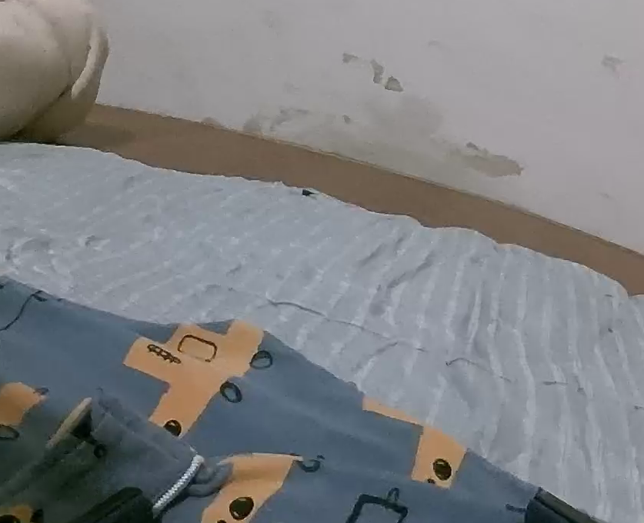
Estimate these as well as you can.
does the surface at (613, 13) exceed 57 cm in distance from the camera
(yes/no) yes
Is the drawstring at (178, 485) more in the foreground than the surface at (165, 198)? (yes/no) yes
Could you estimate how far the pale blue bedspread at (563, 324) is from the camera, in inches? 14.7 in
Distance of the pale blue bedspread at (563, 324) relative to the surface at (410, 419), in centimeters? 21.9 cm
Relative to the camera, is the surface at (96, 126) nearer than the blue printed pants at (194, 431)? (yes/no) no
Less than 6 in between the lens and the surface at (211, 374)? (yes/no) no
